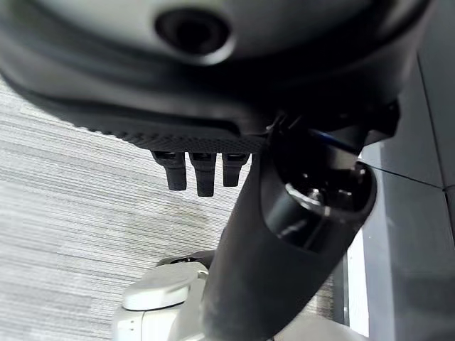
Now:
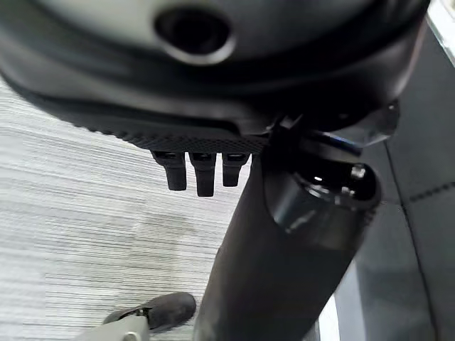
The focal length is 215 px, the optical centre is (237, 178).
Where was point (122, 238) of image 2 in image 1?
[173, 195]
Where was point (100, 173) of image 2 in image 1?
hidden
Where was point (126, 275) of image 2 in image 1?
[176, 228]
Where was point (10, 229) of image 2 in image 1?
[83, 178]
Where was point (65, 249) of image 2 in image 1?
[128, 200]
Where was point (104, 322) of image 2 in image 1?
[158, 263]
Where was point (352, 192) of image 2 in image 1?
on the gripper
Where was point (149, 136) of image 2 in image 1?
on the gripper
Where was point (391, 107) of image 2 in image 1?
on the gripper
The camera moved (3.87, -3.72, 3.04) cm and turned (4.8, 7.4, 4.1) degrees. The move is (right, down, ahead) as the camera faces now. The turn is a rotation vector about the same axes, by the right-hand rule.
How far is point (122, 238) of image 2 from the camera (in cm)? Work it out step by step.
Same point in image 1: (173, 195)
Lens distortion: small
Corrected for the turn = (173, 195) rotated by (-4.8, -7.4, -4.1) degrees = (143, 220)
Disparity in x = 143 - 122 = 21 px
Pixels from centre = 143 - 237 = -94 px
Depth = (focal length · move right - pixels from centre · move ahead) / disparity = (215 · 3.87 - (-94) · 3.04) / 21 = (832.05 - (-285.76)) / 21 = 1117.81 / 21 = 53.2 cm
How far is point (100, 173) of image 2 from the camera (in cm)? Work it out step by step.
Same point in image 1: hidden, so can't triangulate
Depth ≈ 57.2 cm
